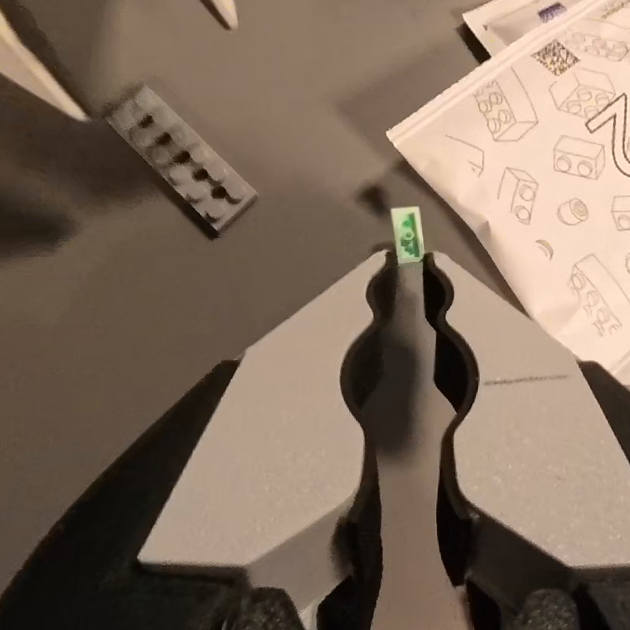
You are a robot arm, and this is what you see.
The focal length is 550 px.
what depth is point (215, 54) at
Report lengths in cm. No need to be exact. 18cm
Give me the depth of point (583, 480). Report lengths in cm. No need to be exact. 7cm
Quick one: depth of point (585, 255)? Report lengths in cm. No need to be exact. 15cm
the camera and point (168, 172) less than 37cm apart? yes
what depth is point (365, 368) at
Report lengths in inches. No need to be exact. 4in
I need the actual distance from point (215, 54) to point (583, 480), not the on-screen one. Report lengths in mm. 165mm
